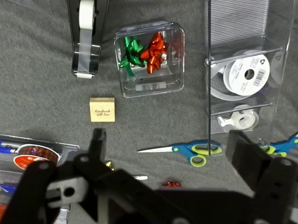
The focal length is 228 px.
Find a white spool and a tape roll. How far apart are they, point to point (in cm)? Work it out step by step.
White spool: at (241, 77), depth ≈ 42.7 cm
Tape roll: at (237, 117), depth ≈ 50.0 cm
Offset across the image ≈ 8.1 cm
Depth offset = 50.0 - 42.7 = 7.3 cm
Distance = √(offset across the image² + depth offset²) = √(8.1² + 7.3²) = 10.9 cm
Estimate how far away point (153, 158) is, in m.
0.587
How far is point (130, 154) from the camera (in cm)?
57.9
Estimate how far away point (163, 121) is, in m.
0.524
